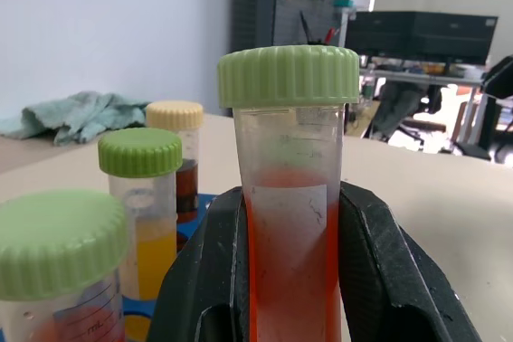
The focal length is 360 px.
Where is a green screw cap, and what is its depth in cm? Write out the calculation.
Position in the image: (137, 152)
Edge pixels: (99, 152), (181, 152)
Span in pixels = 181 − 99 = 82 px
Actual span ≈ 3.3 cm
Depth = focal length × actual span / span in pixels = 360 × 3.3 / 82 = 14.5 cm
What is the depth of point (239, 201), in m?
0.087
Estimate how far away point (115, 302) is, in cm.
9.9
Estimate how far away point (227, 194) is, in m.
0.090
